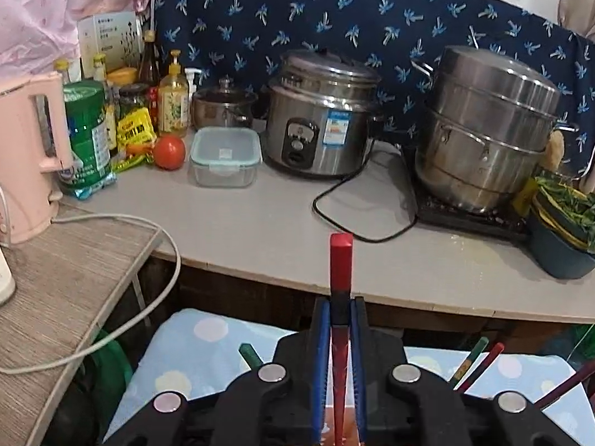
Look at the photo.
Of two statements, 'the steel steamer pot at pixel [490, 129] is left of the centre' and 'the steel steamer pot at pixel [490, 129] is right of the centre', which is true, the first or the second?
a: the second
b: the first
a
Moving the steel steamer pot at pixel [490, 129] which way, right or left, would make it less off-centre in the picture?
a: left
b: right
a
